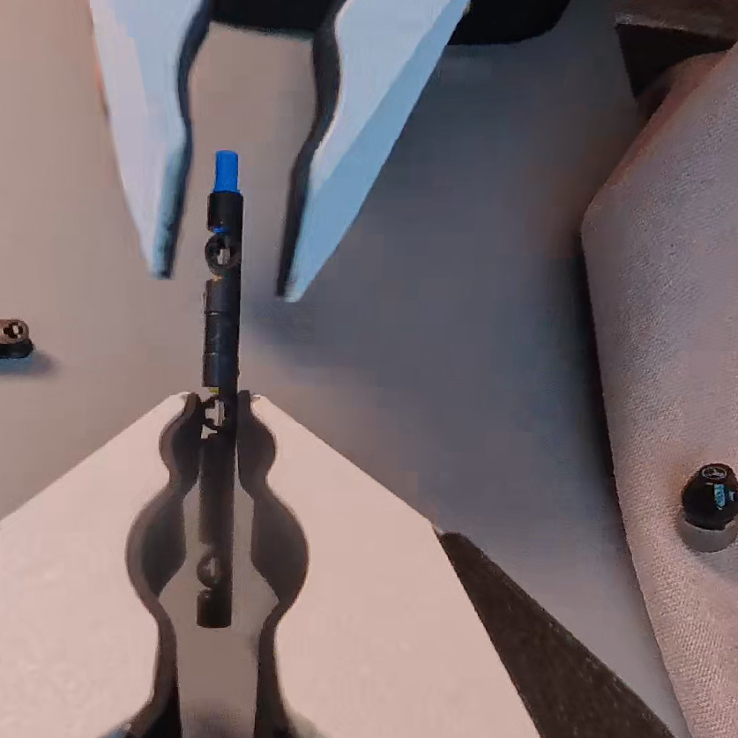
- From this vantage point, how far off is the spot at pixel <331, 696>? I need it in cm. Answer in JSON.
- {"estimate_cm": 7.0}
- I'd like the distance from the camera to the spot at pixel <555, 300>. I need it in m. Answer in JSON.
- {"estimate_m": 0.242}
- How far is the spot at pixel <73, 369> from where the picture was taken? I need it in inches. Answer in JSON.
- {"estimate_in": 7.0}
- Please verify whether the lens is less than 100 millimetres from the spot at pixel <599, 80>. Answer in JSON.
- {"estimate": false}
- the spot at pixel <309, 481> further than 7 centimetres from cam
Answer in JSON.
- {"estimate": true}
